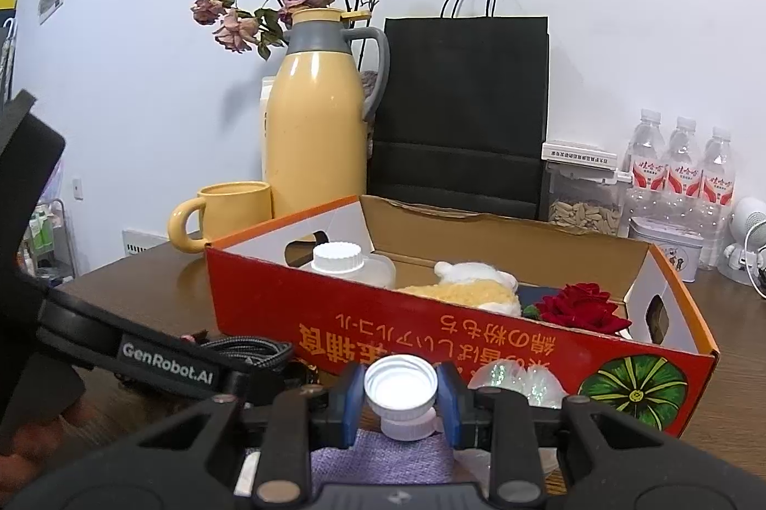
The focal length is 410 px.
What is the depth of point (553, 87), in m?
0.573
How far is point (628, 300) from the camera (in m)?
0.363
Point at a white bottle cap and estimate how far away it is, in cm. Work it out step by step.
Pixel: (334, 259)
Opposite edges: (313, 258), (364, 258)
Span in pixels = 364 - 313 = 51 px
Real span ≈ 3.9 cm
Distance from the camera = focal length × real span / span in pixels = 410 × 3.9 / 51 = 31.4 cm
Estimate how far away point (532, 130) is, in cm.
50.2
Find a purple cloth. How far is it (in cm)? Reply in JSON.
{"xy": [376, 460], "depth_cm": 18.1}
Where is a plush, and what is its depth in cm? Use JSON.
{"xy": [480, 286], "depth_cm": 25.1}
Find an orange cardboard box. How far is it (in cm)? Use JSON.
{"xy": [654, 376], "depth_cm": 16.9}
